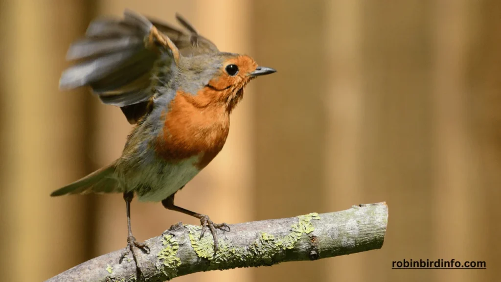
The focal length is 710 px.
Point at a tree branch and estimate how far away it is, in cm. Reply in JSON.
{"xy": [242, 247], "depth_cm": 33.3}
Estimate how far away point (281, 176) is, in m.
0.425
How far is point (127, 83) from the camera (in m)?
0.368
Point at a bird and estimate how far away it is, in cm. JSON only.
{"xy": [159, 107], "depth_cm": 37.5}
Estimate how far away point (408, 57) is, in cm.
40.9
